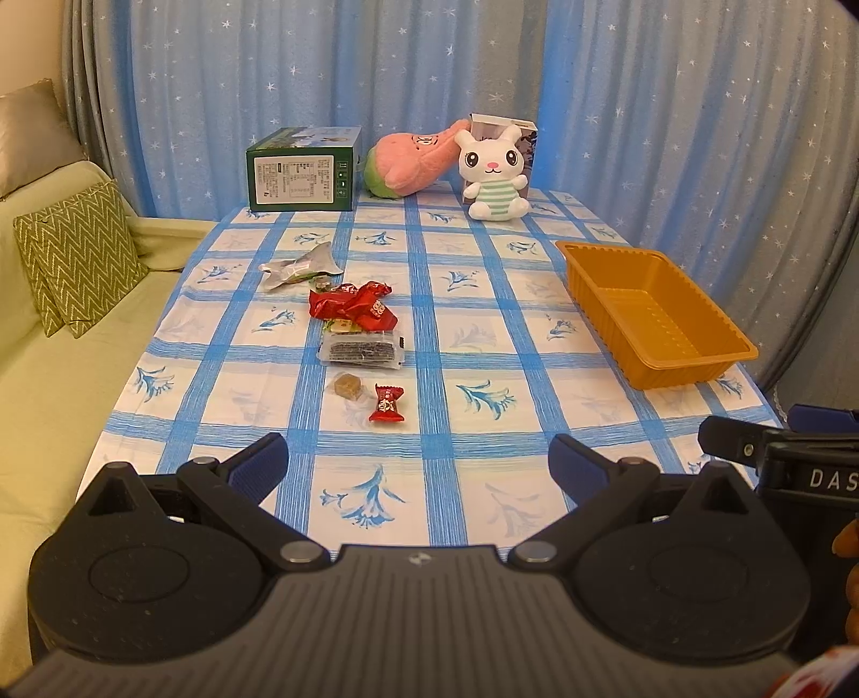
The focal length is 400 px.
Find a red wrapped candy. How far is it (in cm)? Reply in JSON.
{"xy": [387, 404], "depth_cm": 35.2}
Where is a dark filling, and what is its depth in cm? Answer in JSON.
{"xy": [363, 352], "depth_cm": 40.0}
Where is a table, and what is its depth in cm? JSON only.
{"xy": [467, 301], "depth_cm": 52.0}
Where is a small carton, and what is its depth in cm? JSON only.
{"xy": [528, 130], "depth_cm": 68.7}
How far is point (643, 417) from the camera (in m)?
0.38
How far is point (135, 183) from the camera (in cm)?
111.3
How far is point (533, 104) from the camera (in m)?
0.83
